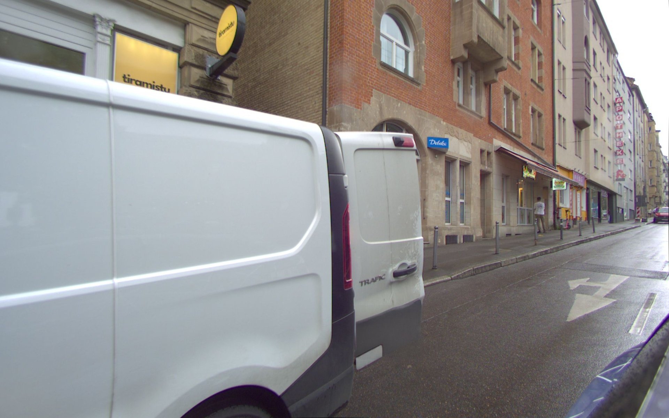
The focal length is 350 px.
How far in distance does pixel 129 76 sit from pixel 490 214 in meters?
15.6

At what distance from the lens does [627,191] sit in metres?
41.9

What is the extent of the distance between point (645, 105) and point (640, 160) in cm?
1394

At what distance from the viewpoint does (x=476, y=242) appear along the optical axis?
1227 cm

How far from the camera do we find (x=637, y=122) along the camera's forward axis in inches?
1972

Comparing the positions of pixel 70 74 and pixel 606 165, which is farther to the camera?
pixel 606 165

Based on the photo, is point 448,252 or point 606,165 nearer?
point 448,252

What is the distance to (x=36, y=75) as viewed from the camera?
39.9 inches

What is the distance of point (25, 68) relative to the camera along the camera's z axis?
1.00 m

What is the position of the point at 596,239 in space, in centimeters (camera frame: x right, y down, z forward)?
(1237, 157, 1610)

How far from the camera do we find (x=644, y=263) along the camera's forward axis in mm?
9307

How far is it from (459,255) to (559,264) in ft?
9.01

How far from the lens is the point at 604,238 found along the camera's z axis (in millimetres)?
17254

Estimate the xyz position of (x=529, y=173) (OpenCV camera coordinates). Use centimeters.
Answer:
(1016, -152, 1760)

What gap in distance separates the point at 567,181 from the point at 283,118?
23.2 metres

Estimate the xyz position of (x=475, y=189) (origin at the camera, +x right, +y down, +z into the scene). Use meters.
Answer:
(5.68, -0.59, 13.54)

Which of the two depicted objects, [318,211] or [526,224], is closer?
[318,211]

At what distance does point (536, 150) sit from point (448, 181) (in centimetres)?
866

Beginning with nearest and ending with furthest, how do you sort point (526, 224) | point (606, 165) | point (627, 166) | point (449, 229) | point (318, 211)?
point (318, 211) → point (449, 229) → point (526, 224) → point (606, 165) → point (627, 166)

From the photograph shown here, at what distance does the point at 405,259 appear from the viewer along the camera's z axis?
27.9 ft

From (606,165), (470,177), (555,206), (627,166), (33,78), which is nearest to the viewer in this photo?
(33,78)

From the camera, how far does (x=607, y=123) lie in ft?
104

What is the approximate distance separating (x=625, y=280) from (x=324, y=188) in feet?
27.6
